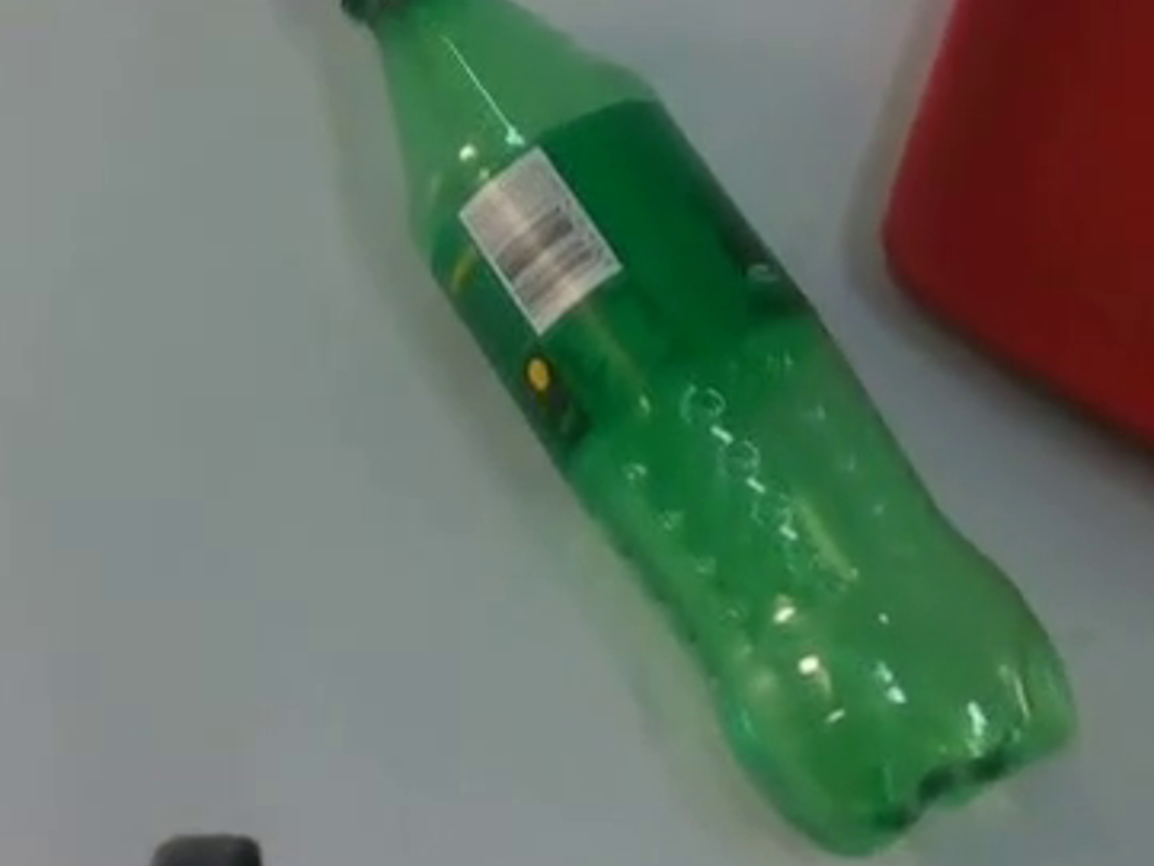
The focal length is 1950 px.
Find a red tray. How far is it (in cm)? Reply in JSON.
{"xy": [1114, 186], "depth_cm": 47.9}
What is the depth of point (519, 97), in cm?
40.5
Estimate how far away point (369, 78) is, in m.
0.469
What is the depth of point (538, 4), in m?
0.485
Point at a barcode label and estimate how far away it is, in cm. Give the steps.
Location: (532, 228)
Opposite edges: (496, 270), (580, 212)
Size in the image = sqrt((580 - 496)^2 + (270 - 212)^2) = 102 px
Real size: about 2.0 cm
Distance = focal length * real size / size in the image = 1950 * 2.0 / 102 = 38.2 cm
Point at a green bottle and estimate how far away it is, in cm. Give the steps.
Location: (887, 675)
Opposite edges: (540, 437), (785, 274)
Size in the image = sqrt((785 - 540)^2 + (437 - 274)^2) = 294 px
Real size: about 5.6 cm
Distance = focal length * real size / size in the image = 1950 * 5.6 / 294 = 37.1 cm
